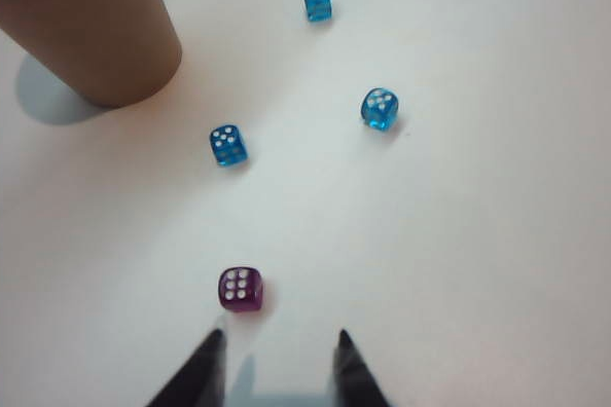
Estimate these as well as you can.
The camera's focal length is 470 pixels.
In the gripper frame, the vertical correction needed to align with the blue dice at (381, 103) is 0.012 m up.
